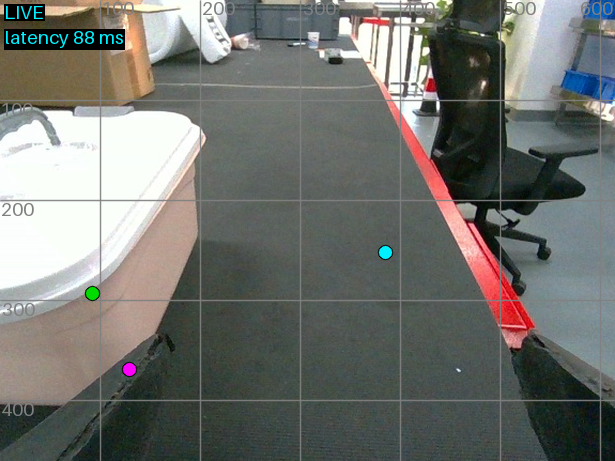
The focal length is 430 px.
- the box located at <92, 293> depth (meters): 0.272
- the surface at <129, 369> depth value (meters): 0.084
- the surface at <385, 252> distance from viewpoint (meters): 0.549
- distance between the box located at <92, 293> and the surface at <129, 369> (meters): 0.214
